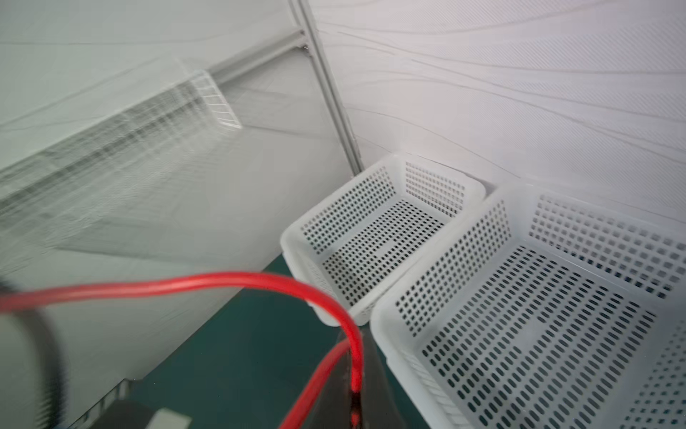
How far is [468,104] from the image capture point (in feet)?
1.288

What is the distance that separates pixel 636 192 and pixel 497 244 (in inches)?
7.00

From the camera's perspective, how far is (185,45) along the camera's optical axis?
426 millimetres

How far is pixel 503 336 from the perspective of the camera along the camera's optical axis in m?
0.346

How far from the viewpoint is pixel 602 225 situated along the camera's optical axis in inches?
13.28

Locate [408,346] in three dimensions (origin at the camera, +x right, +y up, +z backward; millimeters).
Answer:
(83, -191, -356)

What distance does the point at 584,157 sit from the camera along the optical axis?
0.327 metres

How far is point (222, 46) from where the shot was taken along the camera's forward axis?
0.460m

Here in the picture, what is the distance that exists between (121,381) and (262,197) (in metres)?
0.468

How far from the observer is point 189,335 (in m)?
0.575

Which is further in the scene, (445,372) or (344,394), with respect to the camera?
(445,372)

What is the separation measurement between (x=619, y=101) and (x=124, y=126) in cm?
68.7

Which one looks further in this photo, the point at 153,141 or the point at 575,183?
the point at 153,141

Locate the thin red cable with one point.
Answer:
(222,282)

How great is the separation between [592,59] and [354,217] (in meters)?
0.450

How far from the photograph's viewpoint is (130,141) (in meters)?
0.410

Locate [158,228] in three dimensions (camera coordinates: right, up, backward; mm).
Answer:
(-385, -39, -476)

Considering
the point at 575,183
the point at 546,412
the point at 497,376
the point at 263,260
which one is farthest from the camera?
the point at 263,260
